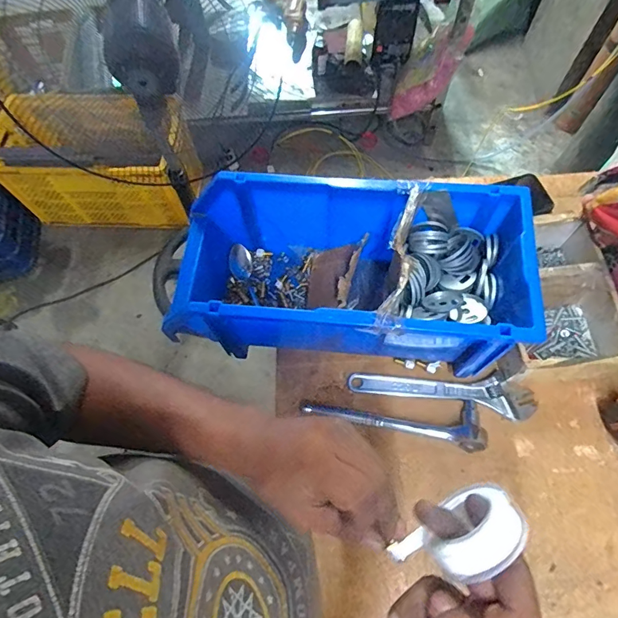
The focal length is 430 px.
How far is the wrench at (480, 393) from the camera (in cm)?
60.6
